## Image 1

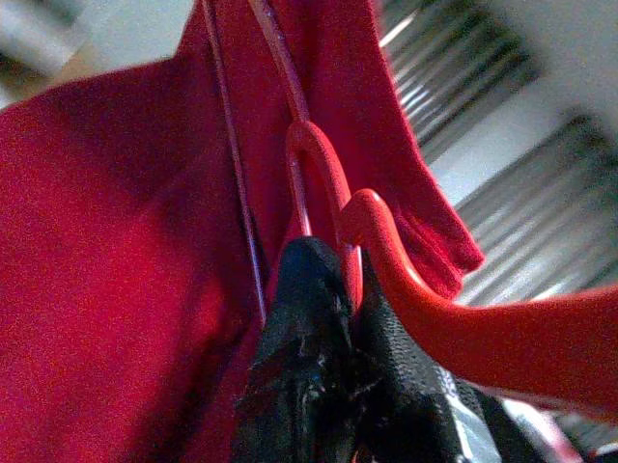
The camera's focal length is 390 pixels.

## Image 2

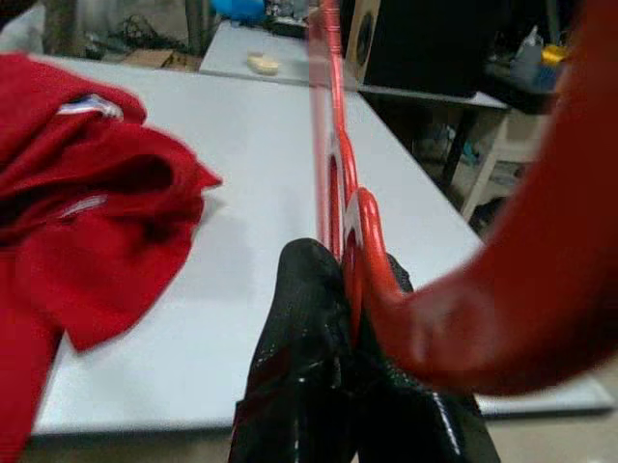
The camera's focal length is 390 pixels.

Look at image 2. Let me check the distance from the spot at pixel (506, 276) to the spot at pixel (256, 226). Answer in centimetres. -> 29.7 cm.
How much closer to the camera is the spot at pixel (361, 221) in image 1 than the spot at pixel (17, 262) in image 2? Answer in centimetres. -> 15.0 cm.
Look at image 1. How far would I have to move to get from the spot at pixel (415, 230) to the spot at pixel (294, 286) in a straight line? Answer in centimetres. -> 4.1 cm.
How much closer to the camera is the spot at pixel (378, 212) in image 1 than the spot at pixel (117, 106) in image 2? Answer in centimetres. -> 22.6 cm.
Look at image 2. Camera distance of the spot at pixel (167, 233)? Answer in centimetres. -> 27.5 cm.
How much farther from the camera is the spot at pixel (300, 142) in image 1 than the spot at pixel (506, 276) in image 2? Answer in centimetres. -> 4.8 cm.
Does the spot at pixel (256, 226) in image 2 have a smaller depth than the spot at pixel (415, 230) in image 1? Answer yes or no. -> No.
